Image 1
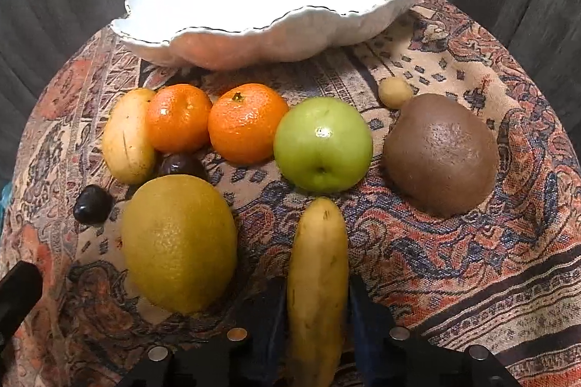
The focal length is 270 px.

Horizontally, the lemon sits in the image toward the left.
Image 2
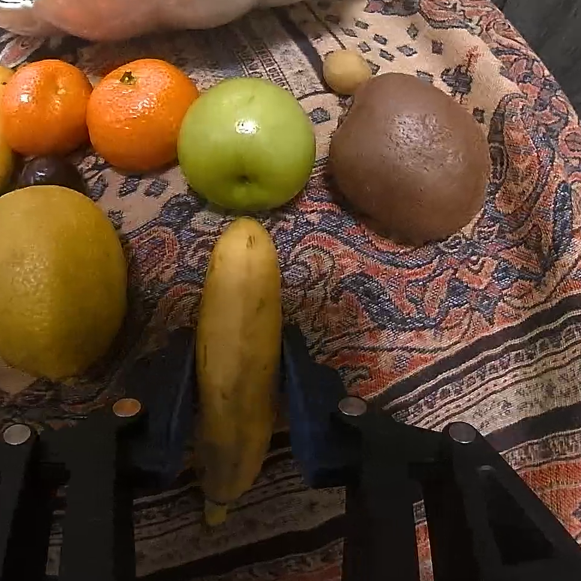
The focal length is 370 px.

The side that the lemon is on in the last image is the left.
